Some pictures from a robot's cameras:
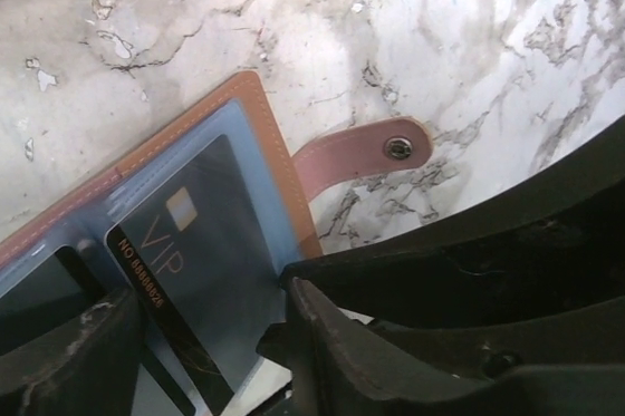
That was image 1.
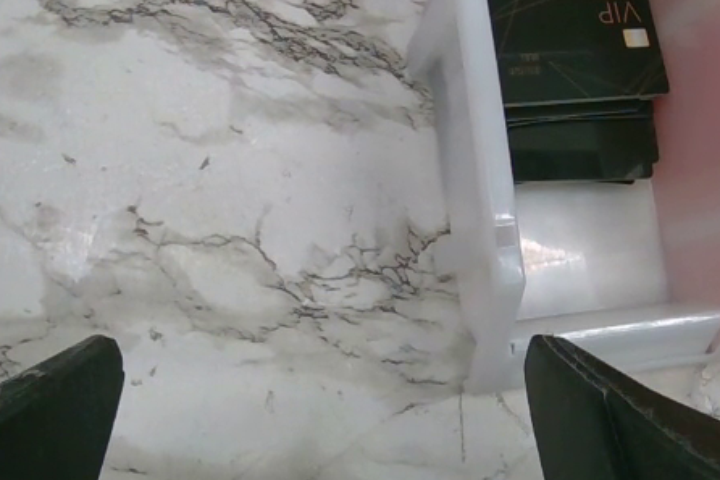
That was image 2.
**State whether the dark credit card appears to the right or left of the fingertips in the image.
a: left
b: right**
b

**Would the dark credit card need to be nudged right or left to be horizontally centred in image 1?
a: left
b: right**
b

